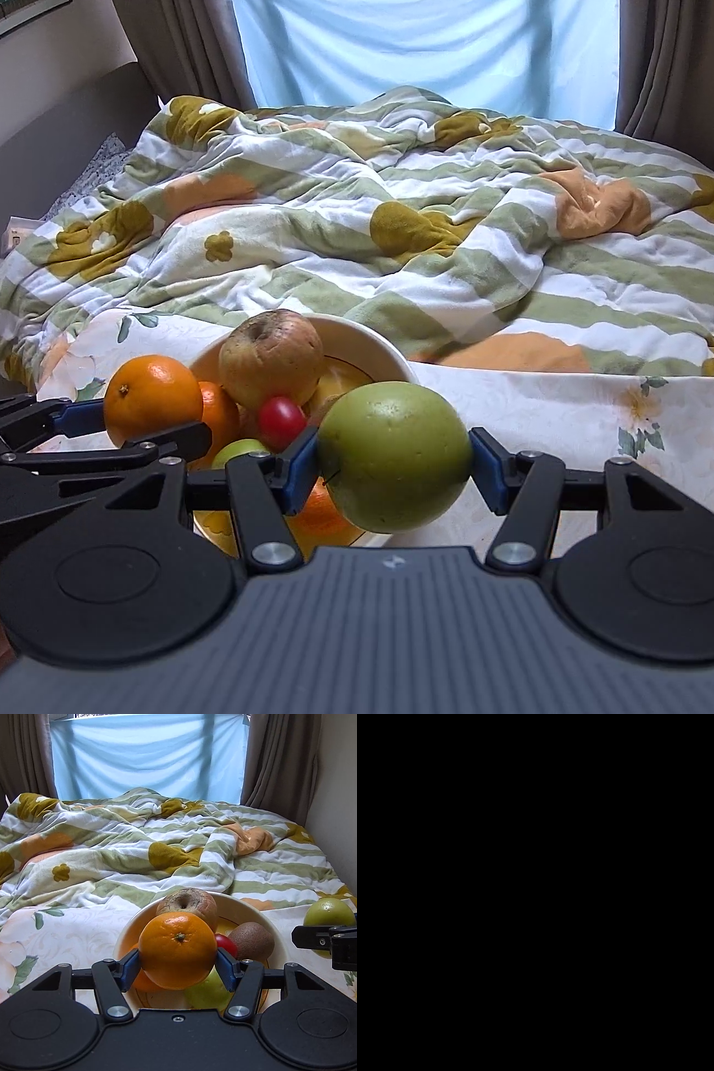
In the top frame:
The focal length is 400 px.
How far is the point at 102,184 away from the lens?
1.032 m

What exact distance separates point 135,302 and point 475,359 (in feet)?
2.140

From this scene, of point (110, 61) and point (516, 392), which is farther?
point (110, 61)

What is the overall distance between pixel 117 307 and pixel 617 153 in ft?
3.885

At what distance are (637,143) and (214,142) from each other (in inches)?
42.47

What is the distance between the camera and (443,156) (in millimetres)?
854

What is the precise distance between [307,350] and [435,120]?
919mm

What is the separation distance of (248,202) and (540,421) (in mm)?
784

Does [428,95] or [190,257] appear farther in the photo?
[428,95]

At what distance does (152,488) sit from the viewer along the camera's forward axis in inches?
3.29

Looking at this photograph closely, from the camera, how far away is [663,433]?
220 millimetres

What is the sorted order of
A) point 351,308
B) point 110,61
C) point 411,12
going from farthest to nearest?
point 110,61
point 411,12
point 351,308

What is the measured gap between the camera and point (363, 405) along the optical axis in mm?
121

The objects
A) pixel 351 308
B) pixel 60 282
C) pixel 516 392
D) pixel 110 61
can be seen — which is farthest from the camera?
pixel 110 61

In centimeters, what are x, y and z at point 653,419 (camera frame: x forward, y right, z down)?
(22.9, 20.4, 4.7)

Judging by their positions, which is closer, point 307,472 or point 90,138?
point 307,472

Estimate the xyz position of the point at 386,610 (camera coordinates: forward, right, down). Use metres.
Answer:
(0.047, 0.003, 0.034)

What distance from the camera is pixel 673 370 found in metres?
0.364

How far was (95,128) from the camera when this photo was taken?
108.6 cm

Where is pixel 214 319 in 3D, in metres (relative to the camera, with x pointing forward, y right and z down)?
(0.666, -0.243, -0.062)

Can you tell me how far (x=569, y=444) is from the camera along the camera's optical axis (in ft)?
0.774

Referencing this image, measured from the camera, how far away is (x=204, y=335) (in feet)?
1.230

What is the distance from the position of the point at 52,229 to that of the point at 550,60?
5.019ft
